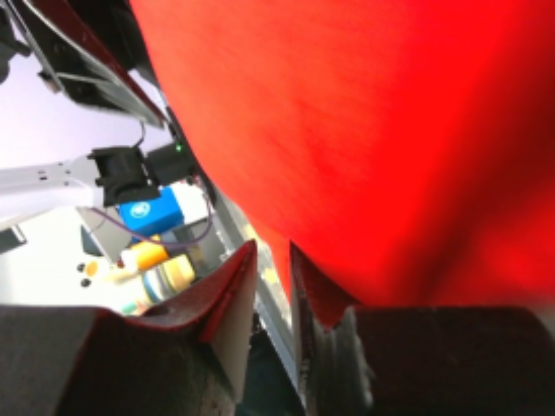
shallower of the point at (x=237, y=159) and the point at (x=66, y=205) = the point at (x=237, y=159)
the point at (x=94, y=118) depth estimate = 31 inches
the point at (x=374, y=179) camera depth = 4 inches
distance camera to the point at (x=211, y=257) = 114 inches
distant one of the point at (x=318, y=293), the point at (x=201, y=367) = the point at (x=318, y=293)
